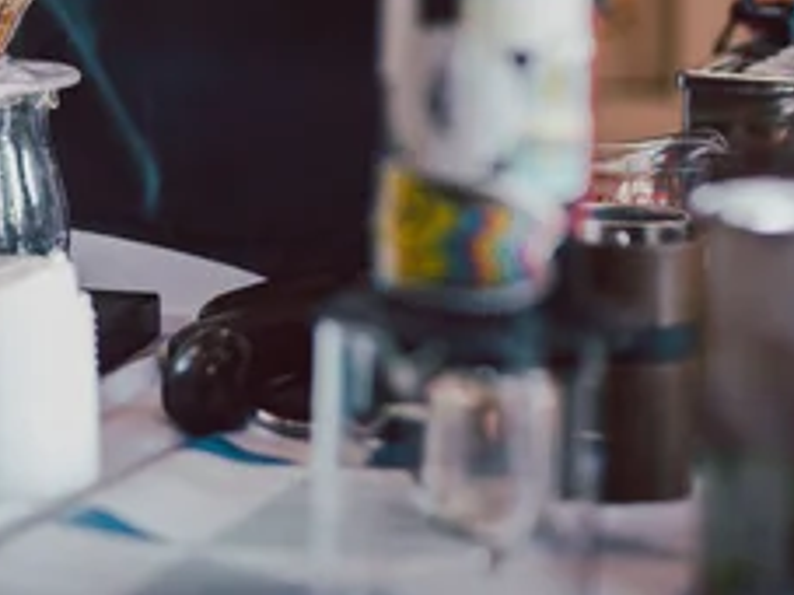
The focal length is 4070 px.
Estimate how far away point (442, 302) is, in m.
1.48
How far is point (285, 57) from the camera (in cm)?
230.2
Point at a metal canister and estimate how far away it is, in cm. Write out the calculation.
Position in the image: (641, 344)
Endpoints: (634, 208), (652, 498)
Size in pixels = √((652 - 634)² + (498 - 208)²) = 291 px
Real size ≈ 11.4 cm
Distance = focal length × real size / size in pixels = 4070 × 11.4 / 291 = 159.4 cm
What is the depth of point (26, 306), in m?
1.59
